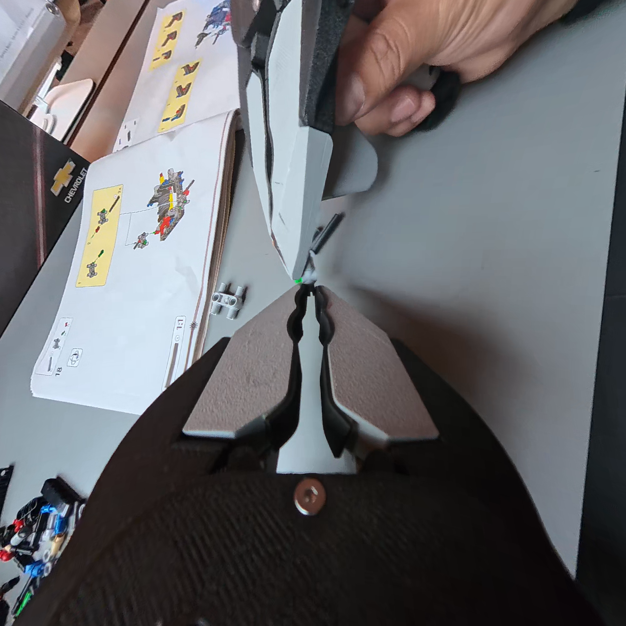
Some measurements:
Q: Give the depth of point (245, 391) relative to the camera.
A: About 7.5 centimetres
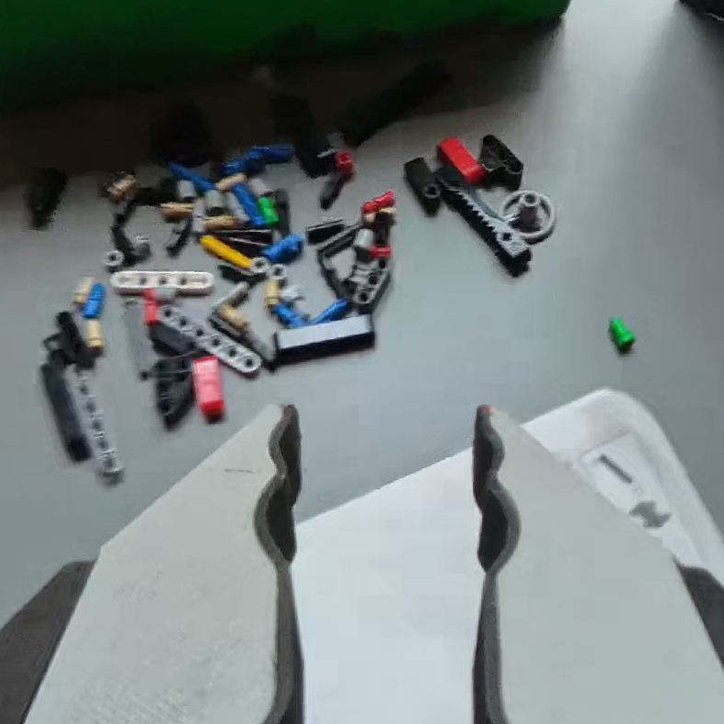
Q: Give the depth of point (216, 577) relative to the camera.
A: About 8.9 centimetres
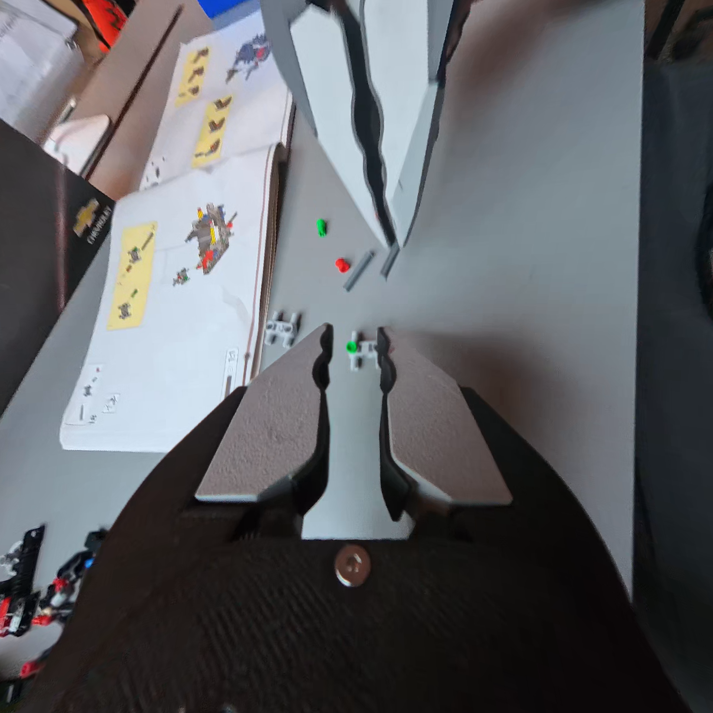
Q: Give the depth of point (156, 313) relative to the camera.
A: About 26.4 centimetres
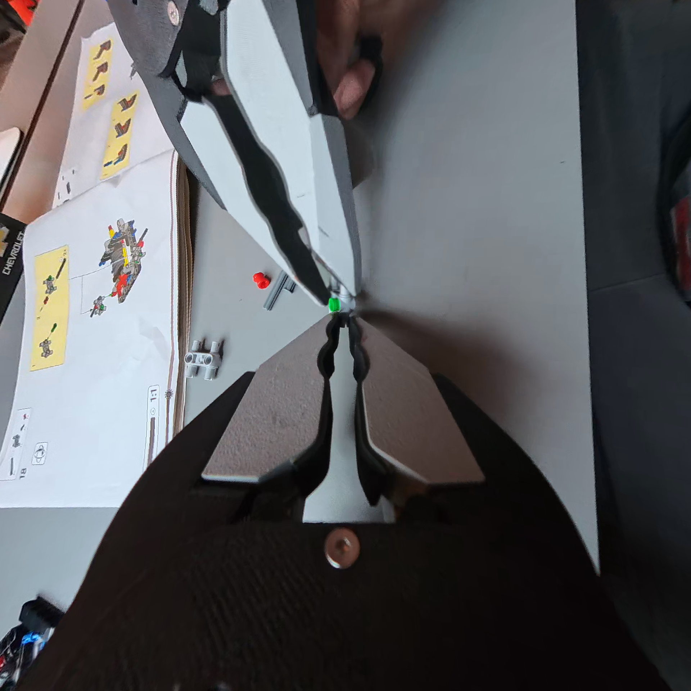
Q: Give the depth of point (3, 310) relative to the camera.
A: About 29.4 centimetres
